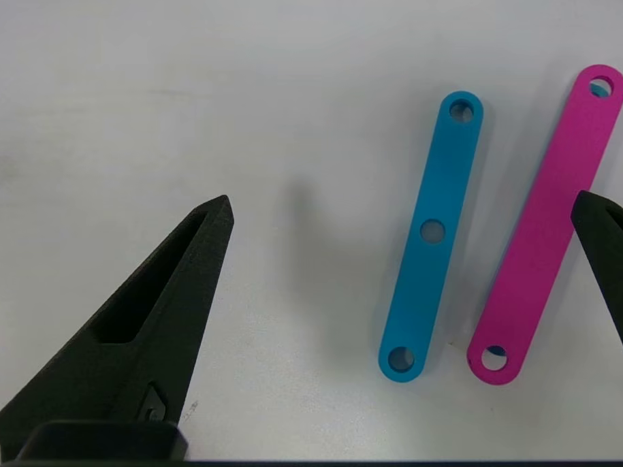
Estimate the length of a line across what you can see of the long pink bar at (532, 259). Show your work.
Physical span ≈ 13.0 cm
Endpoints: (485, 381), (607, 66)
Apparent span = √((607 − 485)² + (381 − 66)²) = 338 px
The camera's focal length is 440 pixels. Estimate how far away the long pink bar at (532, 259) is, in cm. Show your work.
Depth = focal length × physical span ÷ apparent span = 440 × 13.0 ÷ 338 = 16.9 cm
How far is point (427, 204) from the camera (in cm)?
17.4
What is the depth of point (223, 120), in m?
0.192
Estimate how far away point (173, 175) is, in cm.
19.0
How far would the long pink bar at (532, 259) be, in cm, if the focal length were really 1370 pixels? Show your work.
Depth = focal length × physical span ÷ apparent span = 1370 × 13.0 ÷ 338 = 52.7 cm
